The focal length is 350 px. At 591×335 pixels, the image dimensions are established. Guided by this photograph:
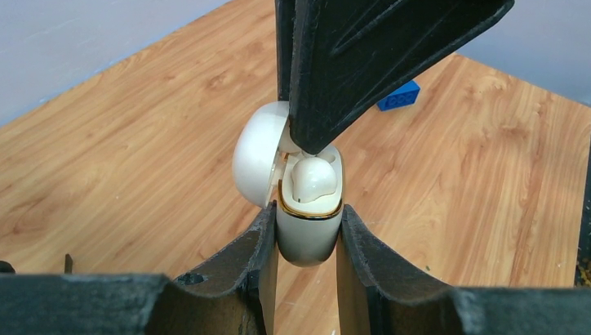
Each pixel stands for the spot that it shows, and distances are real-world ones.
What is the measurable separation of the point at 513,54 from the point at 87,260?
77.9 cm

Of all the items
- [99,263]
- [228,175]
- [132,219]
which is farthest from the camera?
[228,175]

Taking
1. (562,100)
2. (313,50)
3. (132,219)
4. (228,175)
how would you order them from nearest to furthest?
(313,50) < (132,219) < (228,175) < (562,100)

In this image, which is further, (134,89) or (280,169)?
(134,89)

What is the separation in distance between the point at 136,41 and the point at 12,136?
9.15 inches

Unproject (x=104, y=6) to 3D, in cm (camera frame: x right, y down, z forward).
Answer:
(-27.4, -23.2, 52.0)

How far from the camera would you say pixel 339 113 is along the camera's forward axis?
11.7cm

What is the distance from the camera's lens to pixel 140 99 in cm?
53.0

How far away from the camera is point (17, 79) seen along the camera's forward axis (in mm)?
469

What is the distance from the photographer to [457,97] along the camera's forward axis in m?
0.59

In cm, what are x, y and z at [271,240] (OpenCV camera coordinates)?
(-0.7, 2.3, 11.2)

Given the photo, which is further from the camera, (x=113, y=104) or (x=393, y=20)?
(x=113, y=104)

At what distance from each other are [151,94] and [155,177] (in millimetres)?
158

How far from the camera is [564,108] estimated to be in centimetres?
59.5

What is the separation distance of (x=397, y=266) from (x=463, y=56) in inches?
27.54

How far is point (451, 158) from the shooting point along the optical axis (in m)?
0.50

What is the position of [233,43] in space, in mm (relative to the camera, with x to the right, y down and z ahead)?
(-109, -220, 634)

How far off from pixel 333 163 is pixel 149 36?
1.950 ft

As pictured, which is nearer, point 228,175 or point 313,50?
point 313,50

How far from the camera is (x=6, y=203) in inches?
16.11

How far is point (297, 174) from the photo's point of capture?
11.2cm

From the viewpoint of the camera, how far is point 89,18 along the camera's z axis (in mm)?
508

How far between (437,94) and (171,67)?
1.458 ft
